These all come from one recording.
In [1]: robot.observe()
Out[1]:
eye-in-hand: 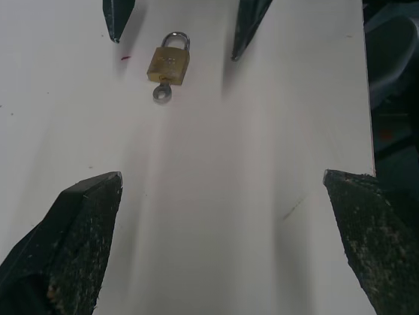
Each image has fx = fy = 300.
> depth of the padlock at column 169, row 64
19.2 centimeters
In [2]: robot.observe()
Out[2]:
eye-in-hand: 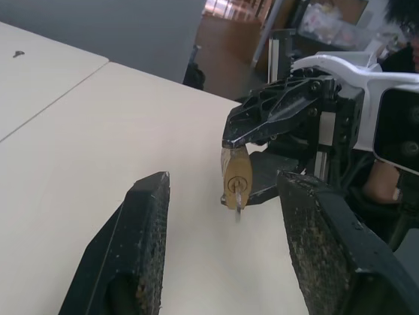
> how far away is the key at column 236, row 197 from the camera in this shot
12.0 centimeters
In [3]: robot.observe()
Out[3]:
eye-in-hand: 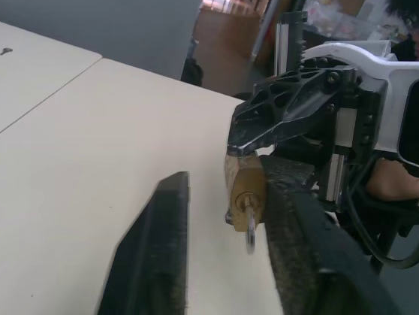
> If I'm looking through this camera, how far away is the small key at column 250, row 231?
9.2 centimeters
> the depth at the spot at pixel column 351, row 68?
14.4 centimeters
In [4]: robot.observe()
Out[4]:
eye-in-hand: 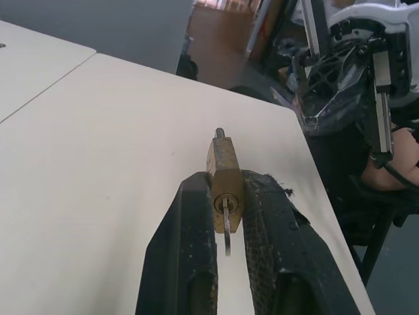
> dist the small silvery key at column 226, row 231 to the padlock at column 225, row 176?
1.7 centimeters
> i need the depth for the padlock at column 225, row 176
9.3 centimeters
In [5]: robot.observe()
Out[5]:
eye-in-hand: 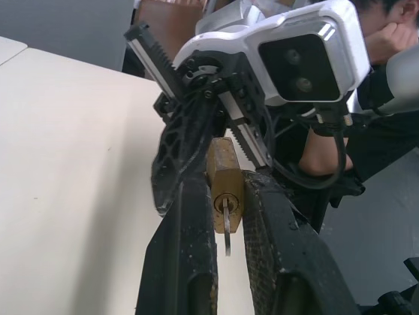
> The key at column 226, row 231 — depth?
9.6 centimeters
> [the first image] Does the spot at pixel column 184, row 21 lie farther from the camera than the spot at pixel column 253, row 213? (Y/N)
Y
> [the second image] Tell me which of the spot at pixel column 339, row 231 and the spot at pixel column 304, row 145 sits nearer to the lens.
the spot at pixel column 339, row 231
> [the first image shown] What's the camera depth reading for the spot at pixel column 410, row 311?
6.4 centimeters
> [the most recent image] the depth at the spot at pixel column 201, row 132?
14.4 centimeters
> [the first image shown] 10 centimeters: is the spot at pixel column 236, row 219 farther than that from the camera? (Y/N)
Y
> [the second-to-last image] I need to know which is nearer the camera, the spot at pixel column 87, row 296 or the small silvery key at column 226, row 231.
the small silvery key at column 226, row 231
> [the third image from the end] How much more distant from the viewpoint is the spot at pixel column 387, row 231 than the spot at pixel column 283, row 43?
73.9 centimeters
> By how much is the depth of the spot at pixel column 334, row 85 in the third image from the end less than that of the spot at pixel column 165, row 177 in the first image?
3.6 centimeters
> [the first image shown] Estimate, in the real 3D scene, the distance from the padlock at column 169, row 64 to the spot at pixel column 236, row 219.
10.8 centimeters
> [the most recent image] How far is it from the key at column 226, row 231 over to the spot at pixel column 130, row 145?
29.4 centimeters
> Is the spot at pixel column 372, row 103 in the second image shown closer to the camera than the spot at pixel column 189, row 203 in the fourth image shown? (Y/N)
N
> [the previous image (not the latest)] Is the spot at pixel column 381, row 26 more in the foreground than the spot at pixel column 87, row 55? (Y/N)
Y
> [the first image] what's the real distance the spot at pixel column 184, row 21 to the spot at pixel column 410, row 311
21.4 centimeters
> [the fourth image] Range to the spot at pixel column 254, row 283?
7.6 centimeters
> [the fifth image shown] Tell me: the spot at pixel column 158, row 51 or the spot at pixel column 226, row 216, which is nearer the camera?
the spot at pixel column 226, row 216
